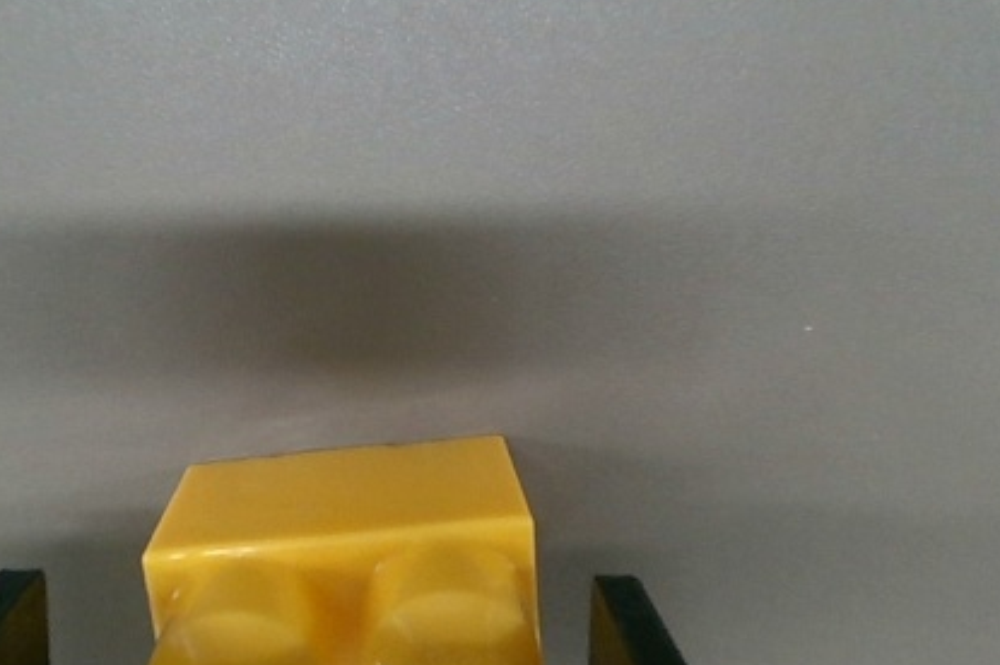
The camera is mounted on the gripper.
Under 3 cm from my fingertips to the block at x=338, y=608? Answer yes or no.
Yes.
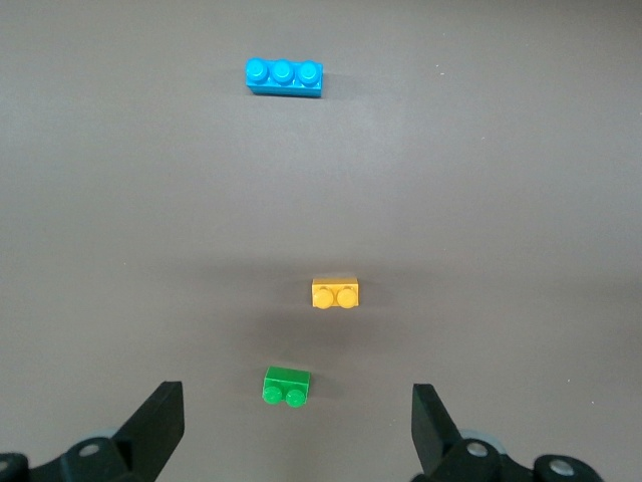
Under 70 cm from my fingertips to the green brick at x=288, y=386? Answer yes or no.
Yes.
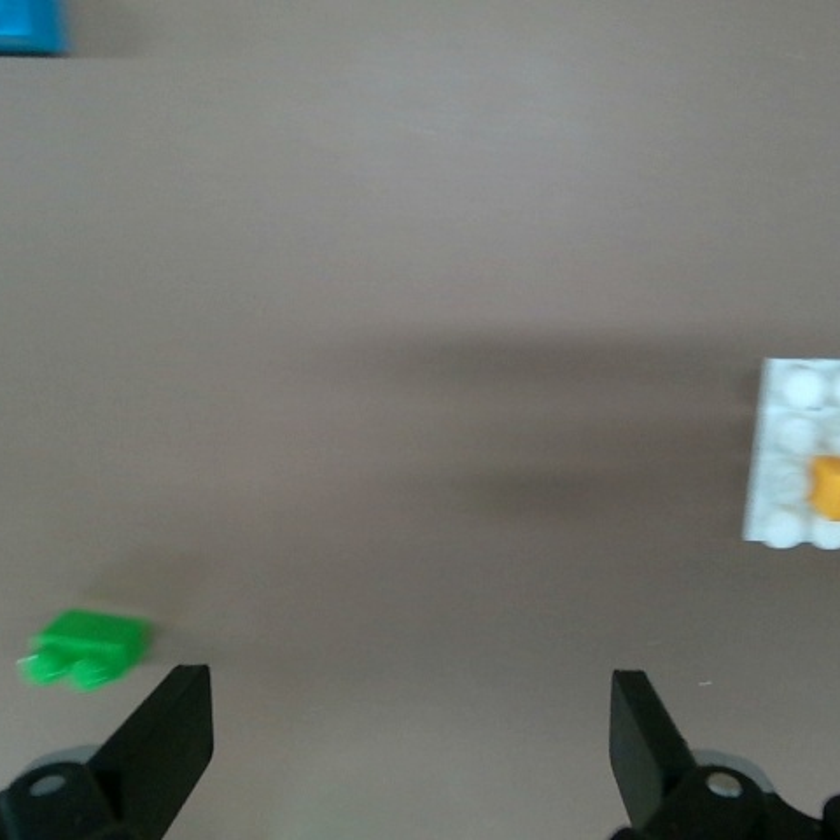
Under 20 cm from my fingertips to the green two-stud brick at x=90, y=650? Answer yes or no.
No.
